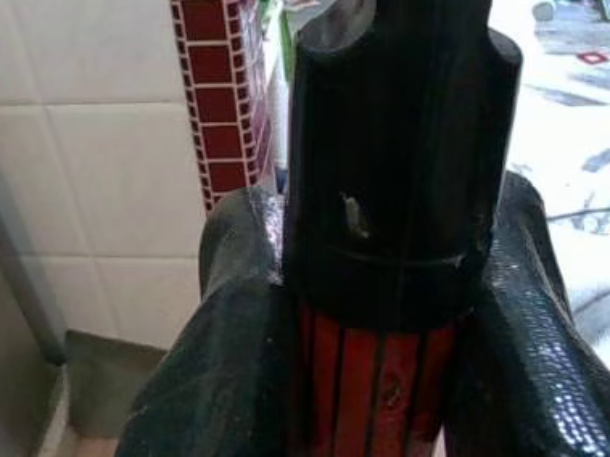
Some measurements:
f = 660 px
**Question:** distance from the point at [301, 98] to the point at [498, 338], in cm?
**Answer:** 3.1

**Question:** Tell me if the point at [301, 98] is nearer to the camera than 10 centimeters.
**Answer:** Yes

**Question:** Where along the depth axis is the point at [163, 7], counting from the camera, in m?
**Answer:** 0.689

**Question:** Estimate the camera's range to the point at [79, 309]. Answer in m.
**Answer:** 1.000

